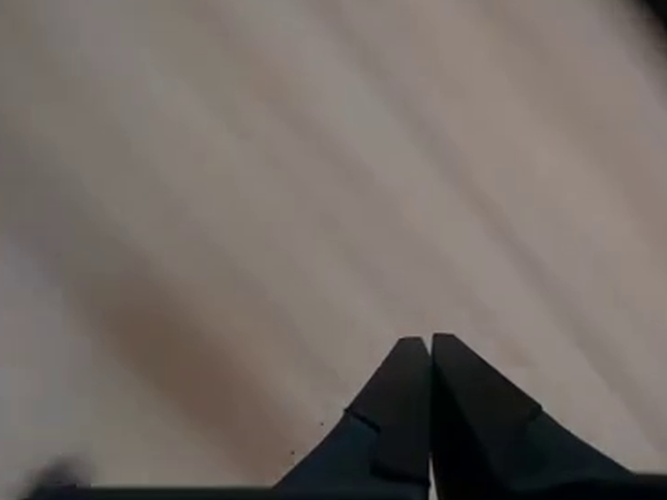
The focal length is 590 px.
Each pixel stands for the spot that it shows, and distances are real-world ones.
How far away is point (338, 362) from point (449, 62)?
0.137m

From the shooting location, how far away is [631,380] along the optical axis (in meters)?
0.266

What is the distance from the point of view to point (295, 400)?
229 millimetres

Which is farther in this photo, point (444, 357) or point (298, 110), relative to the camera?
point (298, 110)

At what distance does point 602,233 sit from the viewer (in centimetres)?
26.8

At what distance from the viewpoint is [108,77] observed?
0.222m

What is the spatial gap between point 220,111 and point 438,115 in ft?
0.300

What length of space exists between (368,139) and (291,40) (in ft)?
0.163

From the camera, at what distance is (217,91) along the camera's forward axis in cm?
23.1

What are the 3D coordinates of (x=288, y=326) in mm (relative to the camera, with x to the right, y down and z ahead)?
(-18, 30, 231)

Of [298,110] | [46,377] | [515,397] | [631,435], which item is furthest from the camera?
[631,435]

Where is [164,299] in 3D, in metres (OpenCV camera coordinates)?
(-0.062, 0.018, 0.221)

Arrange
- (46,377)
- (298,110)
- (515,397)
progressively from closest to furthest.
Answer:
(515,397) → (46,377) → (298,110)

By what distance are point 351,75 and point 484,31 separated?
0.067 meters

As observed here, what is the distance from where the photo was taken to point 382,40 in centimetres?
24.9

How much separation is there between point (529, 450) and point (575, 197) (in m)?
0.226

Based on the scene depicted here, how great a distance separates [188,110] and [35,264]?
7.9 centimetres

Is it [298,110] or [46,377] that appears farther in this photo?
[298,110]

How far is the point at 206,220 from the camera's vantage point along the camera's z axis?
227 mm

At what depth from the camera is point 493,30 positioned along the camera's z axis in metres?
0.262

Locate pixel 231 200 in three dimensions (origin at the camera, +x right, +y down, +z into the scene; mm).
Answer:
(-39, -19, 229)

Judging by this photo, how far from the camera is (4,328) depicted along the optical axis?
208mm

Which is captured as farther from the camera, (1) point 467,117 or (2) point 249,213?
(1) point 467,117
